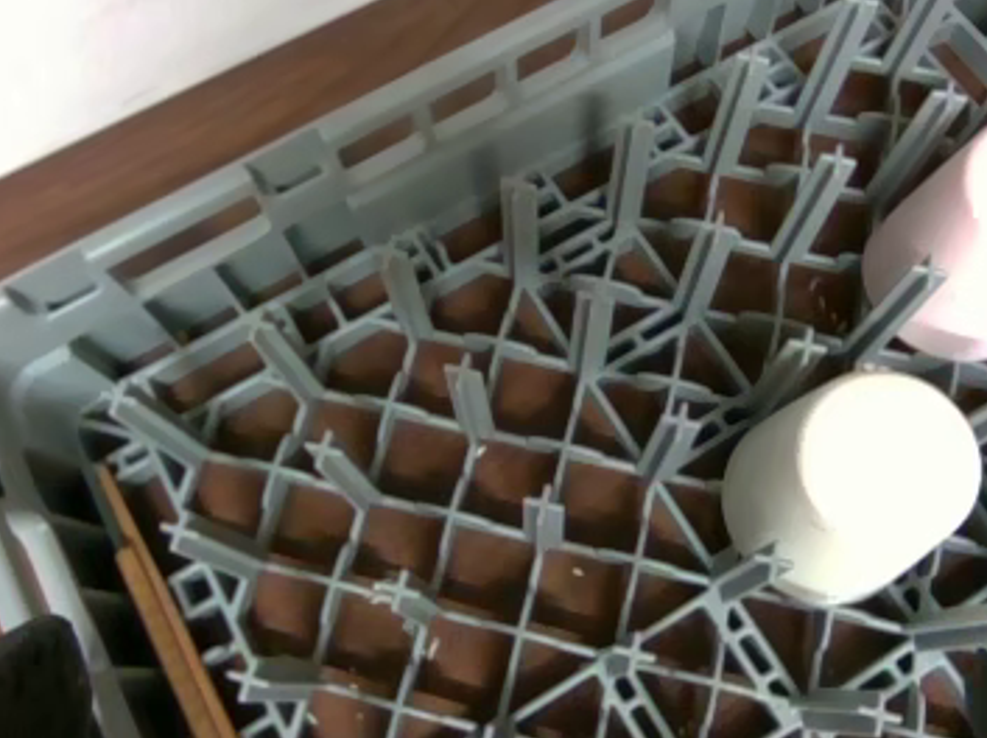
Query: For the quickest grab of the white cup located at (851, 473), should the gripper parked at the left or right edge of the picture be used? Answer in JSON.
Result: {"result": "right"}
Query: Say someone nudges the white cup straight away from the middle of the picture. Would it slide right or left? Answer in JSON.
Result: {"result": "right"}
